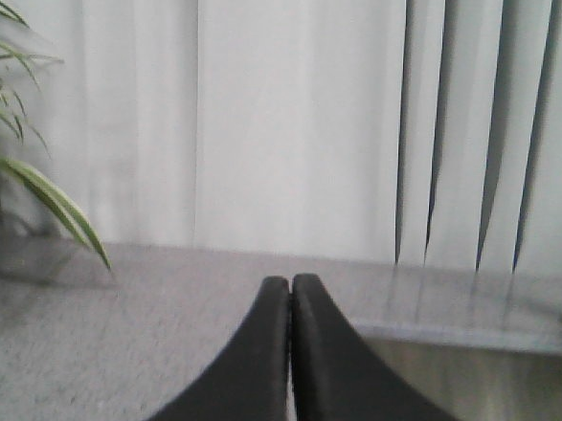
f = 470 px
The z-distance from the camera to the spot at x=460, y=346 is 479 mm.
The spot at x=524, y=175 has a depth from the camera of 586 mm.
The distance of the spot at x=130, y=270 from the speckled grey countertop at x=83, y=361 is about 180 mm.
Seen from the camera, the speckled grey countertop at x=83, y=361 lies at a depth of 372 mm.
Comparing the spot at x=60, y=224 with the spot at x=130, y=270, the object at greater depth is the spot at x=60, y=224.
Given the spot at x=12, y=360 and the spot at x=155, y=255, the farther one from the lens is the spot at x=155, y=255.
The spot at x=67, y=7 lies at roughly 559 mm from the camera.
